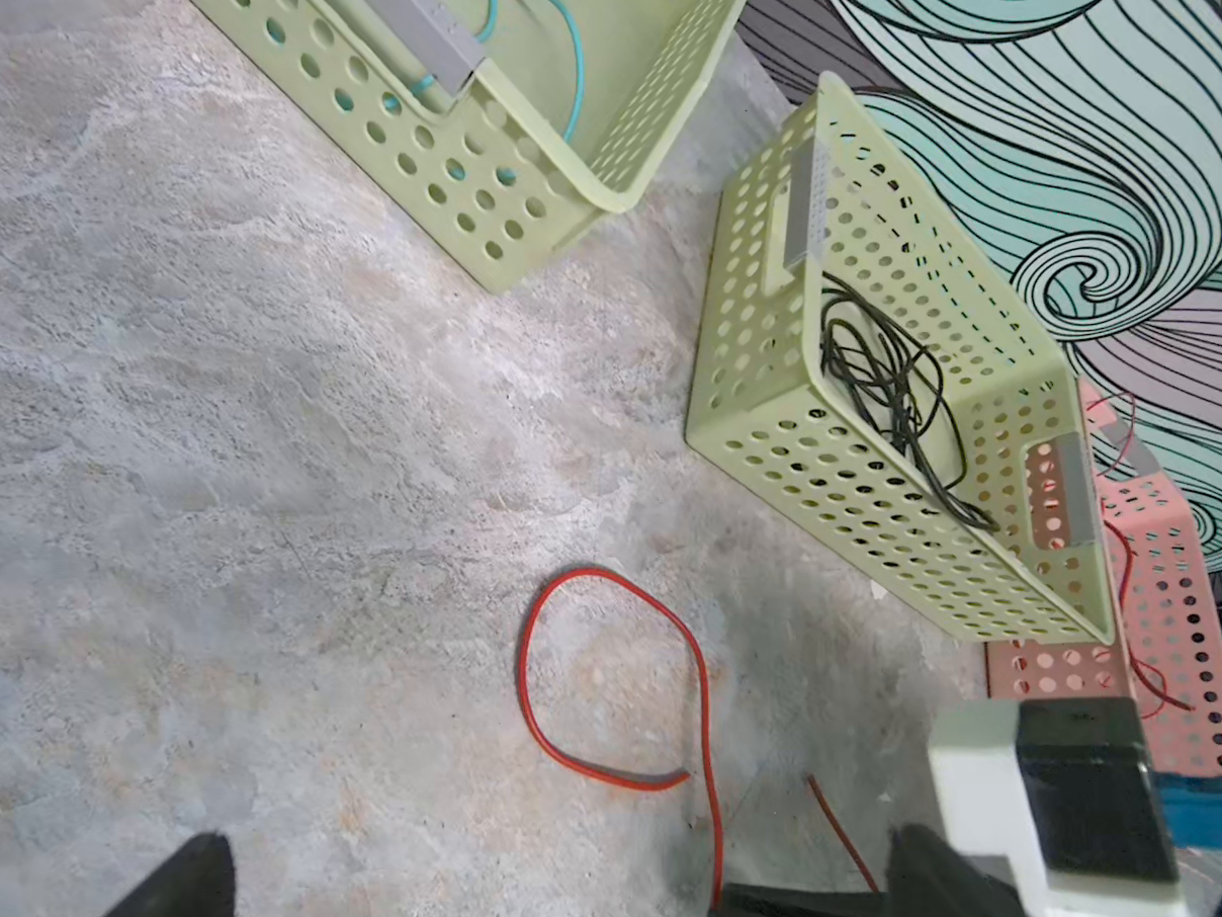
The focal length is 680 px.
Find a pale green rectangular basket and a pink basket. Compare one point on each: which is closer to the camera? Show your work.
Pale green rectangular basket: at (770, 421), depth ~ 30.8 cm
Pink basket: at (1168, 619), depth ~ 56.0 cm
Comparison: 30.8 < 56.0
Answer: pale green rectangular basket
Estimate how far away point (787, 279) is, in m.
0.32
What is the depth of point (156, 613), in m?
0.20
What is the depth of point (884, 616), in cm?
40.6
